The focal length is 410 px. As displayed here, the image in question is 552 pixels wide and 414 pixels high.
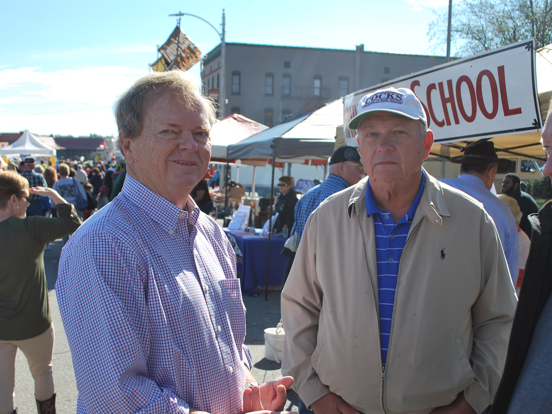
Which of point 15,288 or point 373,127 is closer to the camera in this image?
point 373,127

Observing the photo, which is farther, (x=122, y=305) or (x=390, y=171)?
(x=390, y=171)

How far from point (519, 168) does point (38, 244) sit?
14.6m

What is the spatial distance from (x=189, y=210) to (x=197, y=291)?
1.29 feet

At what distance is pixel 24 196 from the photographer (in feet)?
9.74

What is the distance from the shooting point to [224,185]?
19220 mm

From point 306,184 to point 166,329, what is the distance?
635 inches

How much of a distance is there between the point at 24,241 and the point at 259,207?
34.1 ft

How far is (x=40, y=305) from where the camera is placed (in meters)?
2.87

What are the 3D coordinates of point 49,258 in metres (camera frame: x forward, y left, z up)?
(8.48, 4.71, -1.08)

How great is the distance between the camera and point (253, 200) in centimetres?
1335

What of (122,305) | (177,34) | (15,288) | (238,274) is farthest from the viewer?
(177,34)

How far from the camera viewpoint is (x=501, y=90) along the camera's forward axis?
117 inches

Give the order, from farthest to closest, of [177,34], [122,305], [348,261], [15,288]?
[177,34] > [15,288] > [348,261] > [122,305]

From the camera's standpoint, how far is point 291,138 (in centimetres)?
614

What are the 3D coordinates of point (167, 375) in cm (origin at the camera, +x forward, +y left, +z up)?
(122, 32, -51)

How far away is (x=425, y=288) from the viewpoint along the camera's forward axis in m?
1.63

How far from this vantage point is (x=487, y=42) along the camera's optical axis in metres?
25.4

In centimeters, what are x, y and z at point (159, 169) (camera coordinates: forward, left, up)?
(147, 42, 14)

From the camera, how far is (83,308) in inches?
44.7

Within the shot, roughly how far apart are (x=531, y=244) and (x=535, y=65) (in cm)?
190

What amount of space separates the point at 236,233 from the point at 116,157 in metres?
23.8
